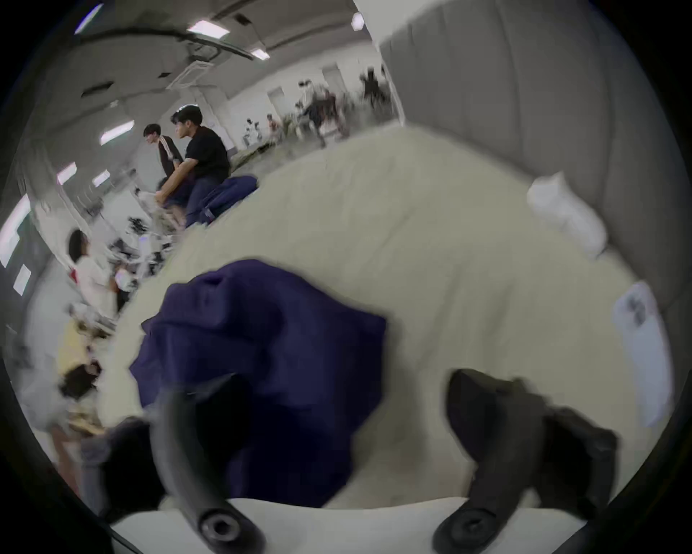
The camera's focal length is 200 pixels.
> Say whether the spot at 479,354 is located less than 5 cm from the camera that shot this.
No
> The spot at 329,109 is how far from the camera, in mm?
2140 mm
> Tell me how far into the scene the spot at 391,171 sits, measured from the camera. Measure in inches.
13 in
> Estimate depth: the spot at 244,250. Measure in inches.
14 in
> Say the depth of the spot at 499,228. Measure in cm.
17 cm
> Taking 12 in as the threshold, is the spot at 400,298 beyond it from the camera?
No
